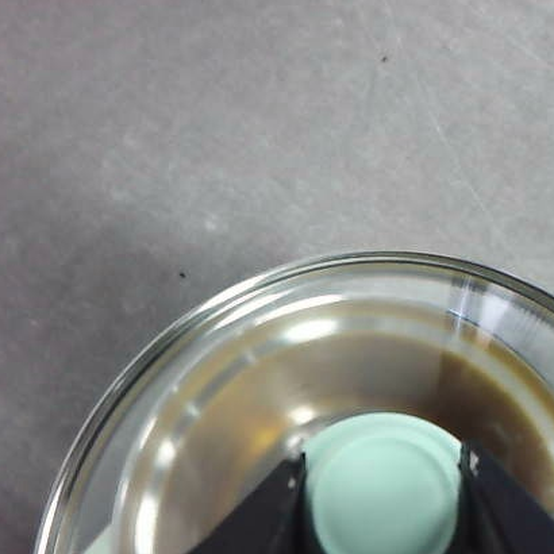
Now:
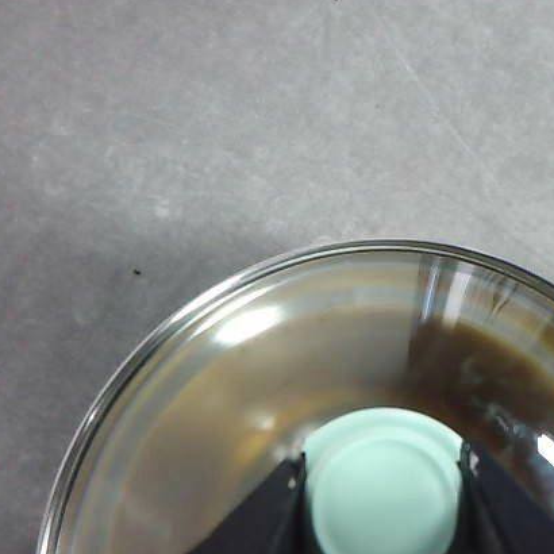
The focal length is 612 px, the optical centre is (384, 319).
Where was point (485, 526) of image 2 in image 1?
on the gripper
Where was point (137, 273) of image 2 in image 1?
[182, 276]
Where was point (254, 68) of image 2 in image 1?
[305, 111]
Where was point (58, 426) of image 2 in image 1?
[97, 398]
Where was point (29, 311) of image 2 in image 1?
[84, 296]
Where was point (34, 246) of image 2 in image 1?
[95, 240]
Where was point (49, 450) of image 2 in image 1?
[86, 418]
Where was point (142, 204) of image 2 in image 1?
[193, 217]
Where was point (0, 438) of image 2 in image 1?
[45, 402]
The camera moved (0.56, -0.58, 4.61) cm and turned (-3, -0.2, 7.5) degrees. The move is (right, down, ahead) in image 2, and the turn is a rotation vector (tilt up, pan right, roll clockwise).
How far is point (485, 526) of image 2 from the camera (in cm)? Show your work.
In image 1: it moves with the camera, so can't triangulate
Estimated depth ≈ 9.4 cm
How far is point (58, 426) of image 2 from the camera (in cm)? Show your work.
In image 1: (97, 398)
Lens distortion: small
Without the rotation = (97, 398) rotated by (3, 0.2, -7.5) degrees = (112, 402)
Disparity in x = 112 − 58 = 54 px
Pixels from centre = 112 − 384 = -272 px
Depth = (focal length × move right − pixels from centre × move ahead) / disparity = (612 × 0.56 − (-272) × 4.61) / 54 = (342.72 − (-1253.92)) / 54 = 1596.64 / 54 = 29.6 cm
